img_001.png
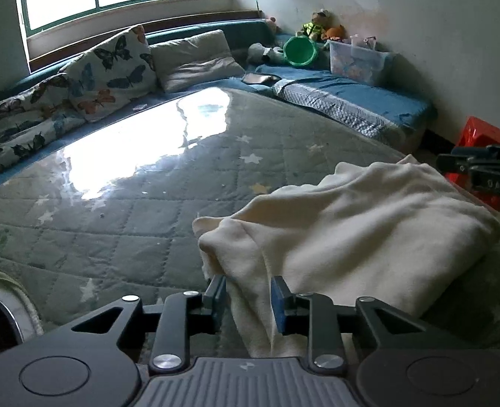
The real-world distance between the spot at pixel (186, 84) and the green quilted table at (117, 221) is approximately 152.2 cm.
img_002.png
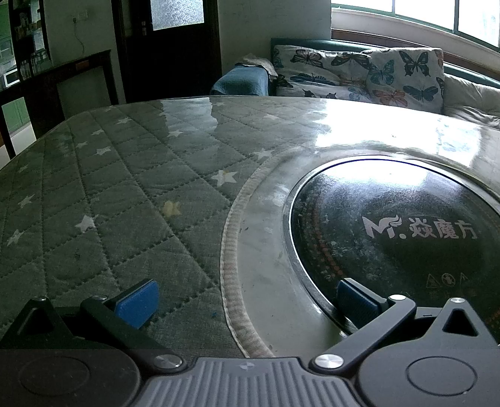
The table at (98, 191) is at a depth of 26.0 cm.
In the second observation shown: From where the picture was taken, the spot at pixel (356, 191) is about 24.7 cm away.
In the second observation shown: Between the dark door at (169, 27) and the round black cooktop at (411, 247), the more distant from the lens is the dark door.
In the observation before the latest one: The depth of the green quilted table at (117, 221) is 26.6 cm.
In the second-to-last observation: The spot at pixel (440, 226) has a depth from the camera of 20.6 cm.
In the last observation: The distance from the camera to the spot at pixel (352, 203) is 23.2 cm.
